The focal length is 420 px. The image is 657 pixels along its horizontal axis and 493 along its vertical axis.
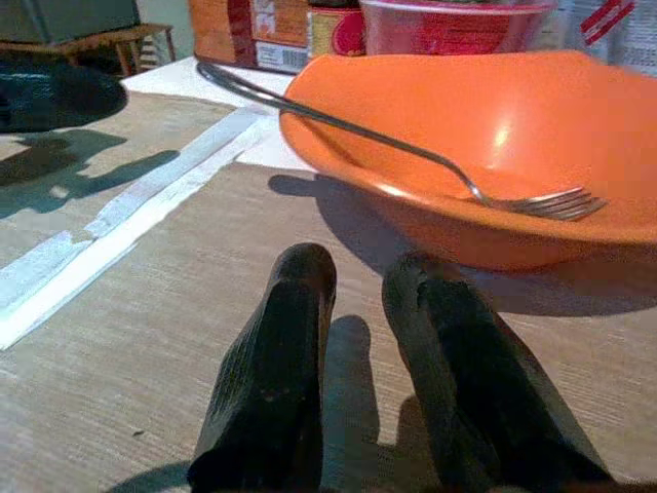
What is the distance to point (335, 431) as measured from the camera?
0.115m

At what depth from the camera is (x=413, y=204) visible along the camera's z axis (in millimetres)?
109

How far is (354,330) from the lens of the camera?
0.471 feet

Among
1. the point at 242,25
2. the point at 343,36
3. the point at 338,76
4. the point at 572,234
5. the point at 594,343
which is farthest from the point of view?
the point at 242,25

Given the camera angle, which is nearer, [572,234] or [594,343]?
[572,234]

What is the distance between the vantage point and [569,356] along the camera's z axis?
0.133 m

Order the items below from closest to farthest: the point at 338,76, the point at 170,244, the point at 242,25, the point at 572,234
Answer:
the point at 572,234 < the point at 170,244 < the point at 338,76 < the point at 242,25

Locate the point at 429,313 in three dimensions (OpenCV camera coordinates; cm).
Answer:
(1.8, 1.3, 7.4)

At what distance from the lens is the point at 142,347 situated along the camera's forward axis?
13.7 centimetres

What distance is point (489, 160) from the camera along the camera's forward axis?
0.227m

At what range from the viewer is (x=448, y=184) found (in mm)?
212

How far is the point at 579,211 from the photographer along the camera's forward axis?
0.581 feet

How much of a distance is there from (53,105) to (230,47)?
0.299m

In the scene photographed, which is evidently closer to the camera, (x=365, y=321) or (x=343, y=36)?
(x=365, y=321)

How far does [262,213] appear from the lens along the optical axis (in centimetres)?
20.7

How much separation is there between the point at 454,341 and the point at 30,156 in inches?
11.44

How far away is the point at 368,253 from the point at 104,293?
10.6 cm

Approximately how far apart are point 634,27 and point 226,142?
0.268m

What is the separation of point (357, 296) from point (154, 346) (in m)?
0.073

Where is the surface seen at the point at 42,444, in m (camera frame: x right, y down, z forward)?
(-0.076, 0.053, 0.111)

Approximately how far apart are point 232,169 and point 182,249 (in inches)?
3.16

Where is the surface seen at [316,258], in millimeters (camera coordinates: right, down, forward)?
(-3, 4, 99)

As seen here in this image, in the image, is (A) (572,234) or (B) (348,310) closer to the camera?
(A) (572,234)
